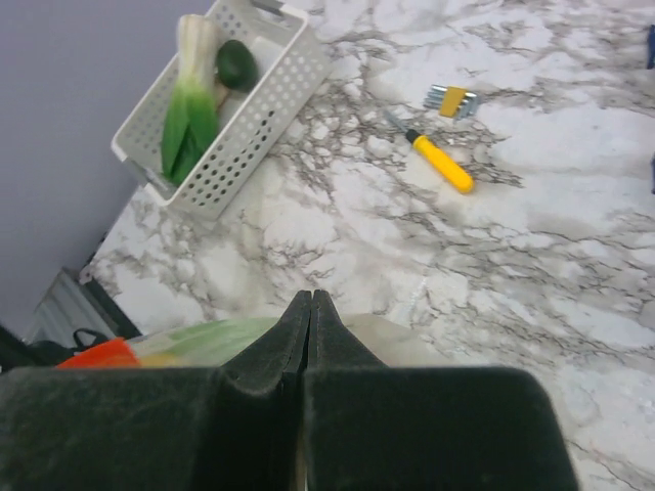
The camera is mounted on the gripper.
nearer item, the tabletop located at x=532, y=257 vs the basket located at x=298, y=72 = tabletop
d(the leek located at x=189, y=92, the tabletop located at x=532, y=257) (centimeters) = 48
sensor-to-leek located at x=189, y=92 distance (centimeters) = 55
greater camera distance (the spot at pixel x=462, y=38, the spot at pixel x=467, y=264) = spot at pixel x=462, y=38
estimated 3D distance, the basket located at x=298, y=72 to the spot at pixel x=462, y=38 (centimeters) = 20
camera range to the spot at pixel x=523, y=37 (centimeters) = 43
